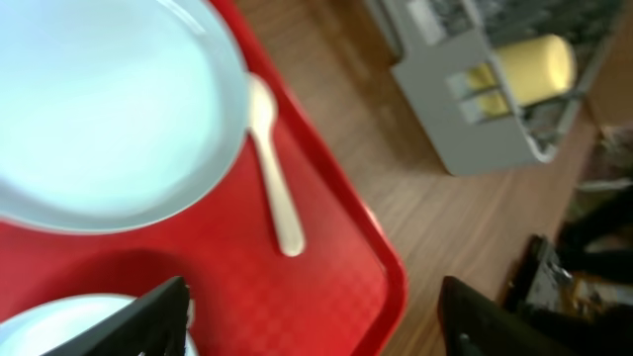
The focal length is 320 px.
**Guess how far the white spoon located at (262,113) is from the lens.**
The white spoon appears at a camera distance of 26.1 centimeters.

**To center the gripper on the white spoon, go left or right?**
To reach the white spoon, the hand has to go left.

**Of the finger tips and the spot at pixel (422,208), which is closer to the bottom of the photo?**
The finger tips are closer to the bottom edge than the spot at pixel (422,208).

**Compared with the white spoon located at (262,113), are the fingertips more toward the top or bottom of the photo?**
The fingertips are nearer the bottom of the photo than the white spoon located at (262,113).

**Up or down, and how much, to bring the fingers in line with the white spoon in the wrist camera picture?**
From the hand camera's perspective, the white spoon is offset from the gripper centerline by 0.5 centimeters up.

